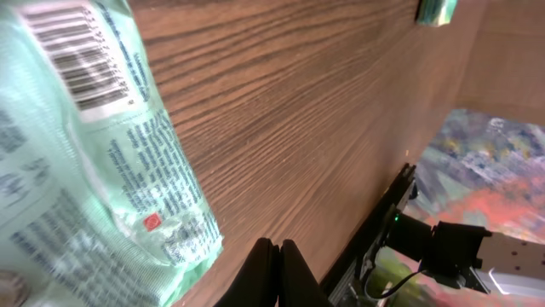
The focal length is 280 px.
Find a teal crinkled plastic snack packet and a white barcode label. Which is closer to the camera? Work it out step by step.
Teal crinkled plastic snack packet: pixel (111, 237), depth ≈ 9.0 cm
White barcode label: pixel (82, 54), depth ≈ 7.0 cm
Comparison: 7.0 < 9.0
Answer: white barcode label
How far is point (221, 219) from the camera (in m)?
0.169
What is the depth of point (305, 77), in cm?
18.5
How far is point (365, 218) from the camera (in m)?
0.450
